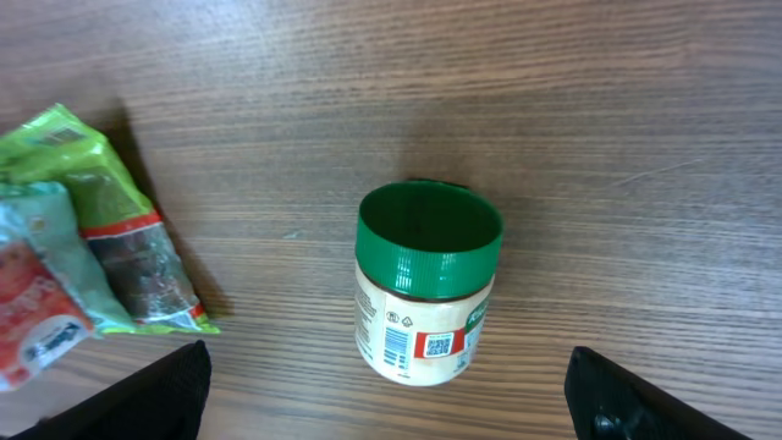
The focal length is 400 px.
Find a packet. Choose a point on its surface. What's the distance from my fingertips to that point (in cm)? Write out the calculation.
Where the fingertips would meet: at (386, 364), depth ≈ 9.5 cm
Packet: at (53, 150), depth ≈ 24.0 cm
Forward = object depth - fingertip depth = 24.0 - 9.5 = 14.5 cm
Right of the fingertips ≈ -20.4 cm
Down from the fingertips ≈ -7.7 cm
Distance = √(forward² + right² + down²) = √(14.5² + (-20.4)² + (-7.7)²) = 26.2 cm
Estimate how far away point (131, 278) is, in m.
0.276
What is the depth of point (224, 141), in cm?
22.7
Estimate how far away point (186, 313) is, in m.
0.283
